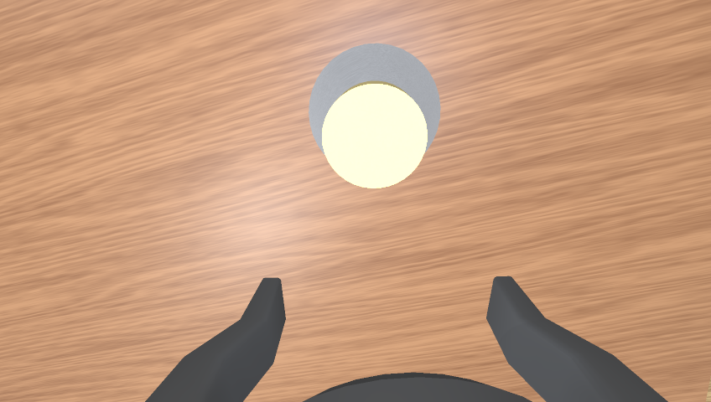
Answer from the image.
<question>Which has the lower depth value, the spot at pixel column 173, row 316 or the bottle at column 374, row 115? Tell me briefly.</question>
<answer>I'd say the bottle at column 374, row 115.</answer>
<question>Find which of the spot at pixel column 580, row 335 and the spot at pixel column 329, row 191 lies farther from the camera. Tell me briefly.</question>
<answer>The spot at pixel column 580, row 335.</answer>
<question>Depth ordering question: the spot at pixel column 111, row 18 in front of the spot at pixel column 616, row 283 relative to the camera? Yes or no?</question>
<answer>Yes.</answer>
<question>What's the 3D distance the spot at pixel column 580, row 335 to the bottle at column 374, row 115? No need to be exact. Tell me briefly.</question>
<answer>It comes to 32 centimetres.</answer>
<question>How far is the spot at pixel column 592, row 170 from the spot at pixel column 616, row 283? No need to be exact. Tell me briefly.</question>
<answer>11 centimetres</answer>
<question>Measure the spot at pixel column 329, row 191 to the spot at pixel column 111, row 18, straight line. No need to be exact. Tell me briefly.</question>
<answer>approx 18 centimetres</answer>
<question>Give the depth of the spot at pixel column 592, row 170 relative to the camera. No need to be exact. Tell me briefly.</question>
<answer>About 24 centimetres.</answer>
